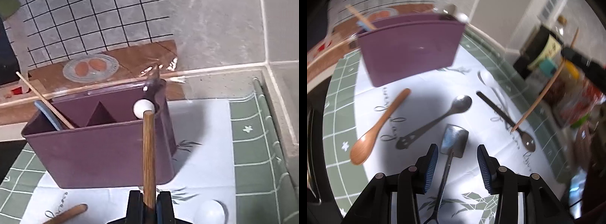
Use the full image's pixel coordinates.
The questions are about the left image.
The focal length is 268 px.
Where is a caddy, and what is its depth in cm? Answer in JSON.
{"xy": [103, 149], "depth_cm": 31.1}
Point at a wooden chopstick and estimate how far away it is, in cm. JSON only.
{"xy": [149, 166], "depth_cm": 13.1}
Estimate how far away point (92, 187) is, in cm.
36.5
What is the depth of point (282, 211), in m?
0.250
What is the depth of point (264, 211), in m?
0.268
